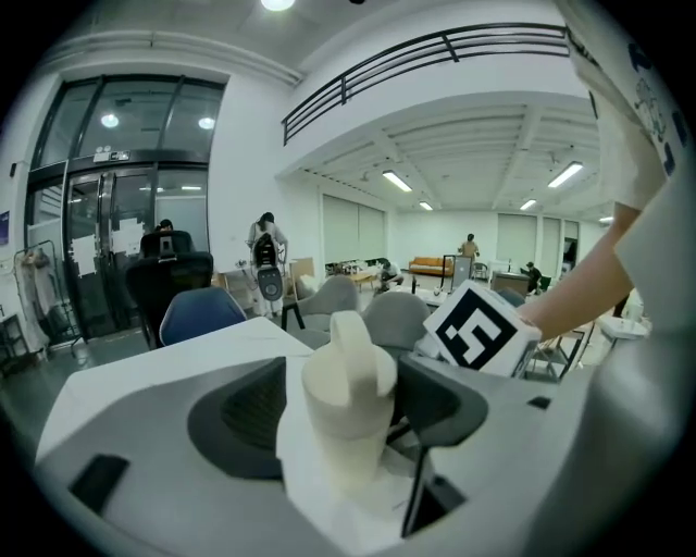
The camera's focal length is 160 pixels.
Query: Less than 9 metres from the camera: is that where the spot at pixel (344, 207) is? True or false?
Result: true
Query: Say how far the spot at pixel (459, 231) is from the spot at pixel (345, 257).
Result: approximately 3.84 metres
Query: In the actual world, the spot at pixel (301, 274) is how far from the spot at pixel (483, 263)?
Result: approximately 5.52 metres
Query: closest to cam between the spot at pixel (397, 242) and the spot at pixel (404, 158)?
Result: the spot at pixel (404, 158)
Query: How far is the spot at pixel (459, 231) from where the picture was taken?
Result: approximately 4.60 metres
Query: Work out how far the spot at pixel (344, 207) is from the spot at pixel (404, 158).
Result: approximately 2.21 metres
